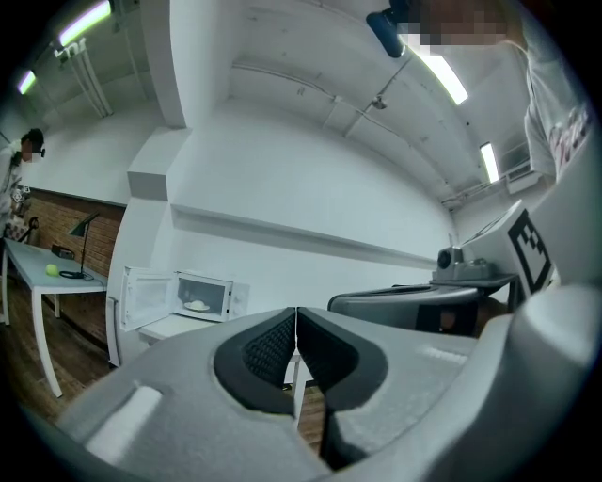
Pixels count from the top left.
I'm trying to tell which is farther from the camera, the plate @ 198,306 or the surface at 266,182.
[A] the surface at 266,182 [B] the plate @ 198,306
A
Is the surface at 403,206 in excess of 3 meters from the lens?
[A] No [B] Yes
A
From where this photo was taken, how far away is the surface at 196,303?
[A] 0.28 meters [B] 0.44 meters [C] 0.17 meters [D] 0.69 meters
D
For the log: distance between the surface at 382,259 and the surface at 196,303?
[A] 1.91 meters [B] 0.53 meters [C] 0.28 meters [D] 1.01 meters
A
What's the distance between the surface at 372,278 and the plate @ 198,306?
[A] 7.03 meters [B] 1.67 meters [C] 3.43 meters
B
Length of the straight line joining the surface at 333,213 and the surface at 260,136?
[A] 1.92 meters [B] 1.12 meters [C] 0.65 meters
B
